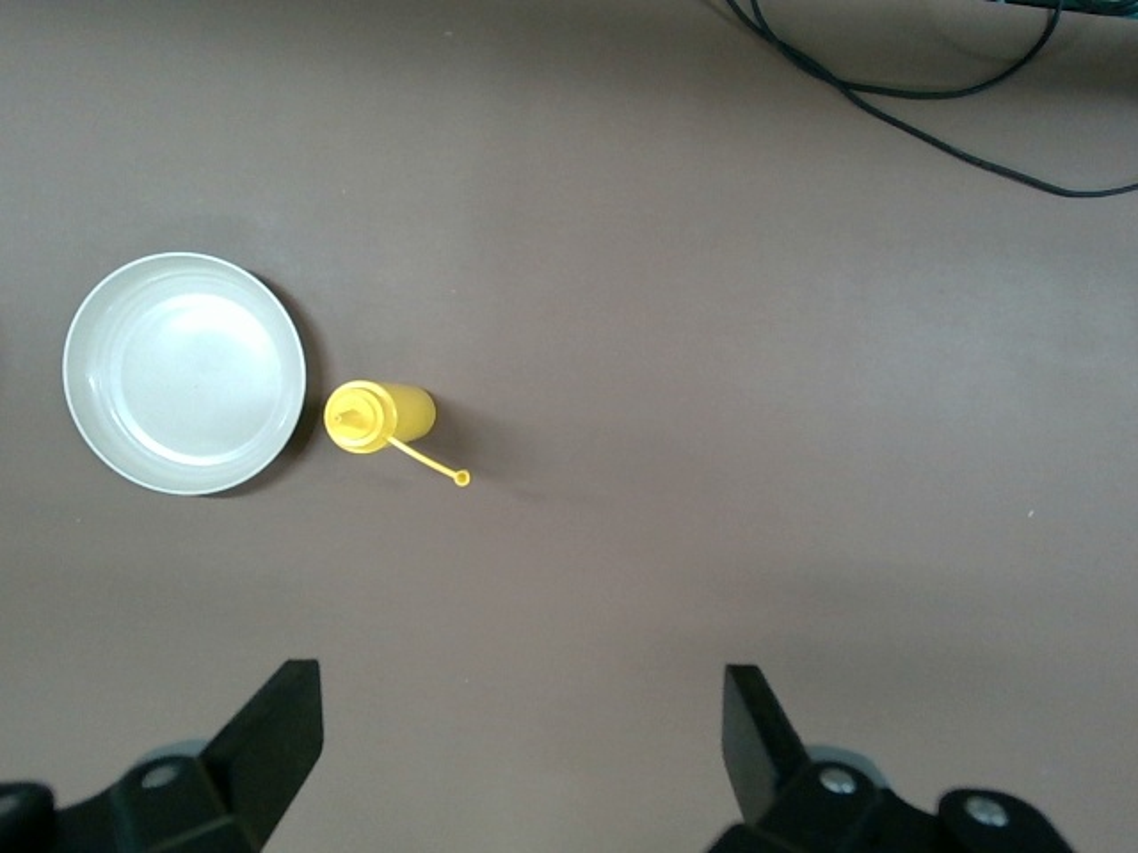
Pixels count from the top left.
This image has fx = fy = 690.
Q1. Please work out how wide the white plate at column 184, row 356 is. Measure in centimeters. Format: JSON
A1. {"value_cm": 19.8}

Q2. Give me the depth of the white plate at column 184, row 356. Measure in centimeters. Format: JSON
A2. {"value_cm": 57.8}

